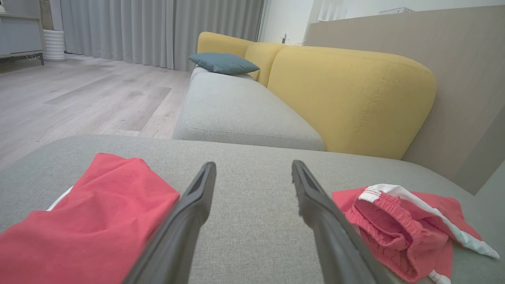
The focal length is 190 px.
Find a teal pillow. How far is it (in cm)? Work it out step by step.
Pixel: (225, 63)
Endpoints: (193, 62), (256, 65)
Apparent span = sqrt((256 - 193)**2 + (65 - 62)**2) = 63 px
Physical span ~ 56.1 cm
Distance from the camera = focal length * physical span / apparent span = 190 * 56.1 / 63 = 169.2 cm
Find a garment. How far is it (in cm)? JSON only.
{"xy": [76, 243], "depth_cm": 13.7}
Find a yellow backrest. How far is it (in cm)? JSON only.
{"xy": [360, 93], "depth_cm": 65.9}
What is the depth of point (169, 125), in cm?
132.9
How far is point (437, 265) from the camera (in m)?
0.24
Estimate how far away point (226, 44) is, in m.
2.59
